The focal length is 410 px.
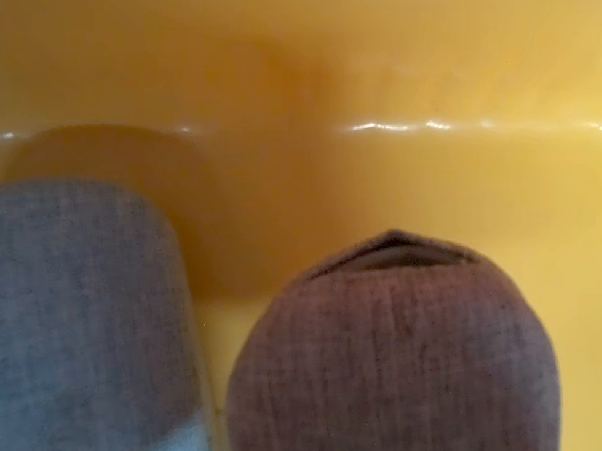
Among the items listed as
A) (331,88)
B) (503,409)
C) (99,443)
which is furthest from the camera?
(331,88)

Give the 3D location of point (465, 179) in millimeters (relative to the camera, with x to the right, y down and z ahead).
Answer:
(64, -17, 153)

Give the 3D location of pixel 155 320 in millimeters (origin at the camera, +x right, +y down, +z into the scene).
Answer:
(-37, 25, 123)

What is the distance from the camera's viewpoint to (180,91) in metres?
0.138

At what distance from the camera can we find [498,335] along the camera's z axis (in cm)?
6.1

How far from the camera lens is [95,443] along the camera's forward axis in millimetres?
113

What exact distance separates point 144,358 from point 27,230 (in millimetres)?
39

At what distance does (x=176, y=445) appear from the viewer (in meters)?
0.116

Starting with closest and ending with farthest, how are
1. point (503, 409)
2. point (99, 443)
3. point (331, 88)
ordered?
point (503, 409), point (99, 443), point (331, 88)

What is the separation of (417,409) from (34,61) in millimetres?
120

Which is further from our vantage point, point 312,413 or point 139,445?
point 139,445

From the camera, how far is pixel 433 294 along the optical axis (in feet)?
0.213

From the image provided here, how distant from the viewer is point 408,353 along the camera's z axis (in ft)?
0.205

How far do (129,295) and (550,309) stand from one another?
151 millimetres

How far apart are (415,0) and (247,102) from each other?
6.2 centimetres

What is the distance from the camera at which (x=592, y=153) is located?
15.4 cm

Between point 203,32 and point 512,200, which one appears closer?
point 203,32

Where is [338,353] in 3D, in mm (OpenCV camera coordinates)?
(6, 19, 64)

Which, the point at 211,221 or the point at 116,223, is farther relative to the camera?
the point at 211,221

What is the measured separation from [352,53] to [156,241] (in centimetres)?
7.4

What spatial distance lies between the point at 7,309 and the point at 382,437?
0.096m

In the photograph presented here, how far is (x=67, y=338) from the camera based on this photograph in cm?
11.6

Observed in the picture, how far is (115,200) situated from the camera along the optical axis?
0.420ft
